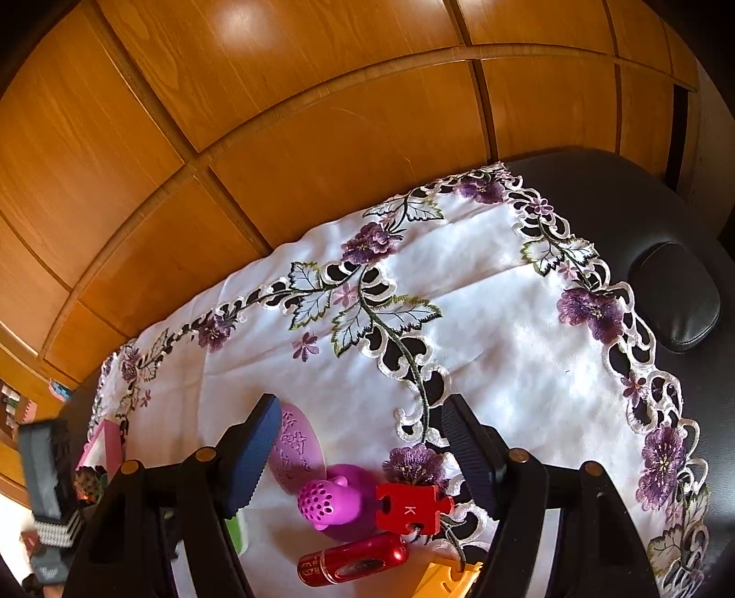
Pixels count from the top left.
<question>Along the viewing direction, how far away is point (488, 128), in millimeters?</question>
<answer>Point (488, 128) sits about 309 mm away.</answer>
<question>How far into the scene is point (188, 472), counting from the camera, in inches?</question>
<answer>It's 2.4 in away.</answer>
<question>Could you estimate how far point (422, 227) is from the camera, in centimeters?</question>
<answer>Maybe 27.6 cm.</answer>
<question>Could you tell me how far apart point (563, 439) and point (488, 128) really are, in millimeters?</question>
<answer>399 mm or so.</answer>
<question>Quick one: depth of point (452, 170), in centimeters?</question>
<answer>About 36.0 cm from the camera.</answer>
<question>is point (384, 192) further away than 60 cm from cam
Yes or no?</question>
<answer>no</answer>
